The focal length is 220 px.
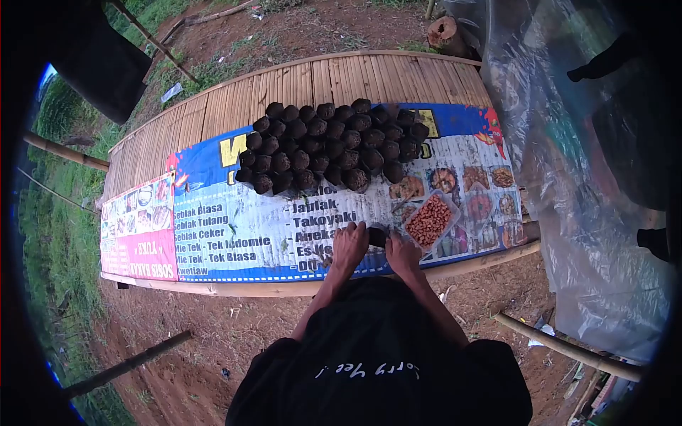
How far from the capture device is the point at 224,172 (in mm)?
696

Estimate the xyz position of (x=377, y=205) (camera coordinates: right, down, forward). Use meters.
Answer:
(0.083, -0.026, 0.656)

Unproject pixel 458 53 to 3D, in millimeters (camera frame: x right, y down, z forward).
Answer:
(562, -834, 791)

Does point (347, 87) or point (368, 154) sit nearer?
point (368, 154)

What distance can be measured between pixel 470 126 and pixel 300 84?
0.67 metres

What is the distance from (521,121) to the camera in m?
0.71

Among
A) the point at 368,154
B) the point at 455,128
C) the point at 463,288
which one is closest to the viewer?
the point at 368,154

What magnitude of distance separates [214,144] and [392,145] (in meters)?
0.67

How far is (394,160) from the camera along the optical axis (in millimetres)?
608

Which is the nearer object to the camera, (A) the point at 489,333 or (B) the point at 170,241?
(B) the point at 170,241

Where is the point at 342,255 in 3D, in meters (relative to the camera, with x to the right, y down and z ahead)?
(-0.016, 0.097, 0.511)

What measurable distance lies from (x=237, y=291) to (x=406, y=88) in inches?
37.62

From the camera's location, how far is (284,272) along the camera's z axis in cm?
64.8

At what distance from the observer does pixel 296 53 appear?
1810 millimetres

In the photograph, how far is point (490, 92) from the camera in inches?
28.55

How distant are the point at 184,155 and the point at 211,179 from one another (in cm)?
21.8

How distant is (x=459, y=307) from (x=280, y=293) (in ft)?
4.38

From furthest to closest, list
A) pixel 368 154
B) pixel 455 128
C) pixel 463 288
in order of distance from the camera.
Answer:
pixel 463 288
pixel 455 128
pixel 368 154

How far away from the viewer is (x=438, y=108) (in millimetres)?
690

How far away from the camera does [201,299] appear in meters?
1.44

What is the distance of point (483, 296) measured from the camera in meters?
1.35

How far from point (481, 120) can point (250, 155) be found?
85.5 centimetres
